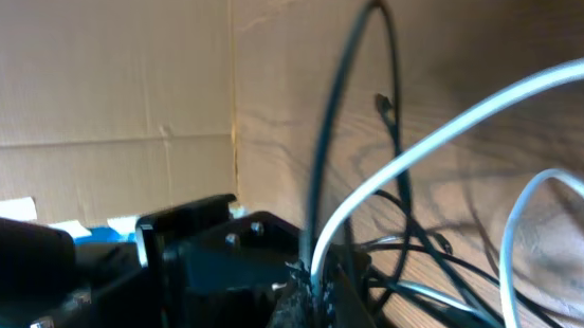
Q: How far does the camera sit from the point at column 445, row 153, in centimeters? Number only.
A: 27.9
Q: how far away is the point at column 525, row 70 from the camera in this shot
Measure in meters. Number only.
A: 0.213
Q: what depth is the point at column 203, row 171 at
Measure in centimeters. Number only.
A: 94.1
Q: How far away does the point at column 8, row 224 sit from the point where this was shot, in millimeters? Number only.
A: 174
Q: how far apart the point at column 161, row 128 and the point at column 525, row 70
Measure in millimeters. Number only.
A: 818
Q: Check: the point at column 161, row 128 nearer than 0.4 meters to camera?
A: No.
